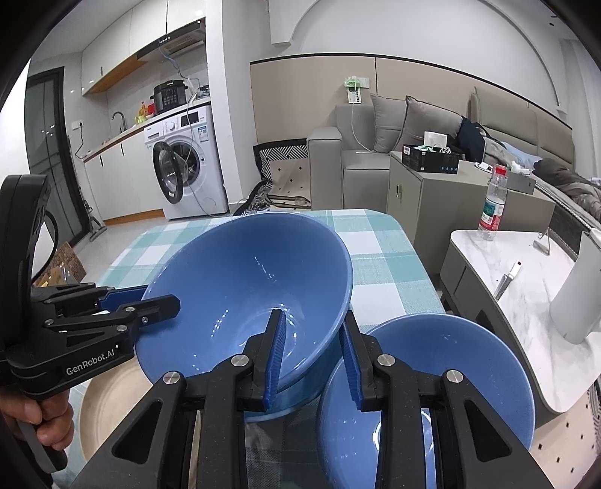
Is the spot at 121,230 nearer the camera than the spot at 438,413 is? No.
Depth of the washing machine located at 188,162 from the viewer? 4.5ft.
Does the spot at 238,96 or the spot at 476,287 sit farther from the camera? The spot at 238,96.
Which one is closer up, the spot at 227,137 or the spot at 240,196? The spot at 227,137.
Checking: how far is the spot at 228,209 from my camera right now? 5.4ft.
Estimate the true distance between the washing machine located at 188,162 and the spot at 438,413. 5.8ft.
